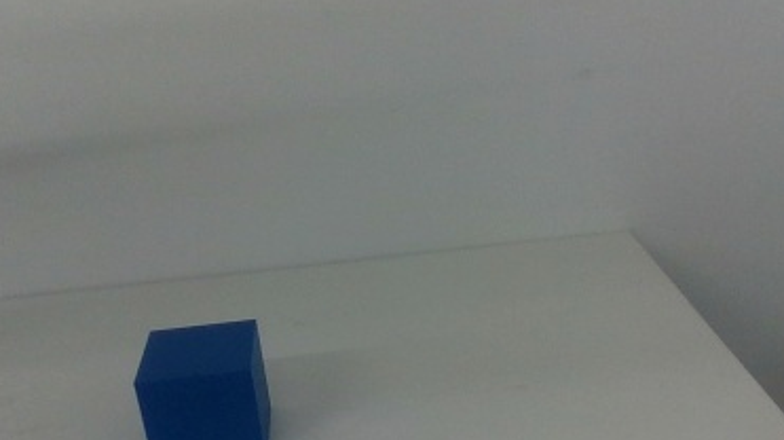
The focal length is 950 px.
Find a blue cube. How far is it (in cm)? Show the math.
Pixel: (199, 375)
Opposite edges: (141, 405), (266, 389)
Size in the image = √((266 − 141)² + (405 − 389)²) = 126 px
Actual size ≈ 5.6 cm
Distance from the camera = focal length × actual size / size in the image = 950 × 5.6 / 126 = 42.2 cm
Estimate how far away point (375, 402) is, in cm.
49.6
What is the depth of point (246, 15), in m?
0.594
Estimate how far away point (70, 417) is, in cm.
50.4
